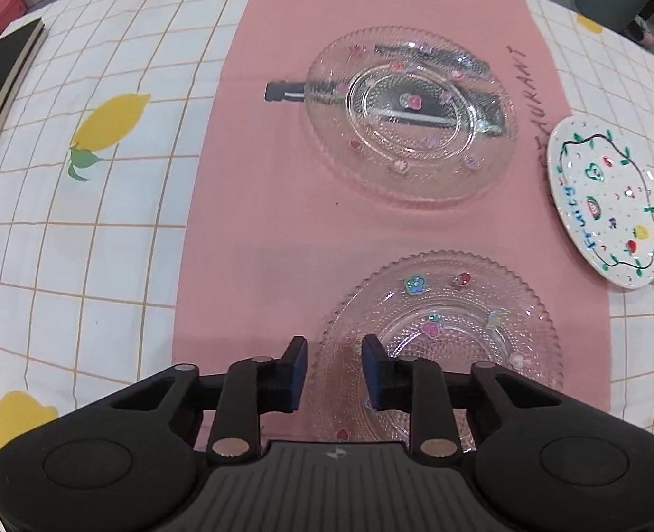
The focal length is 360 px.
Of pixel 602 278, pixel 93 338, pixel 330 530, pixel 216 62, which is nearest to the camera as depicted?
pixel 330 530

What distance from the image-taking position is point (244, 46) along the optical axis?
23.8cm

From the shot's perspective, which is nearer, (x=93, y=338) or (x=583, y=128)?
(x=93, y=338)

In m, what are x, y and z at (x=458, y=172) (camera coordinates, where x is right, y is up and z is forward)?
(0.087, 0.062, 0.217)

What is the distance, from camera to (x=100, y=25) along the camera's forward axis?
249mm

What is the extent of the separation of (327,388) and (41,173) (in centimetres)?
27.1

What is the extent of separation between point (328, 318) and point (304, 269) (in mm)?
31

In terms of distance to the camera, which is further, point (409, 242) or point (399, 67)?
point (399, 67)

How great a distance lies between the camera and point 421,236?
207mm

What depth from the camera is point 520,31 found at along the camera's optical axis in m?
0.260

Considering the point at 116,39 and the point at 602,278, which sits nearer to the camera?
the point at 602,278

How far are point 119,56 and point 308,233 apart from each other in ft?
0.809

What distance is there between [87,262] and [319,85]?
0.660 ft

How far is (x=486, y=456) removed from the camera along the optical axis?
2.12 inches

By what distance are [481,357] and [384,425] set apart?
6.9 centimetres

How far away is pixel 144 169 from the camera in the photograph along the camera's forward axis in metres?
0.211

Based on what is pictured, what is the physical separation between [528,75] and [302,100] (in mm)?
205

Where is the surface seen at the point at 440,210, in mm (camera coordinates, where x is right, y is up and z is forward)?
(71, 34, 211)

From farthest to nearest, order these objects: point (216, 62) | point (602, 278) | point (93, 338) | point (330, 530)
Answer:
1. point (216, 62)
2. point (602, 278)
3. point (93, 338)
4. point (330, 530)

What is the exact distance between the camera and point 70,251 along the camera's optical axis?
0.197m

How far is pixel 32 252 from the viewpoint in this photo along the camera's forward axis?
19.5cm

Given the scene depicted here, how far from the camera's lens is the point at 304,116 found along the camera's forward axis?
0.223m

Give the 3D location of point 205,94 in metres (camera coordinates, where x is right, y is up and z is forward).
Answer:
(-0.089, 0.124, 0.226)
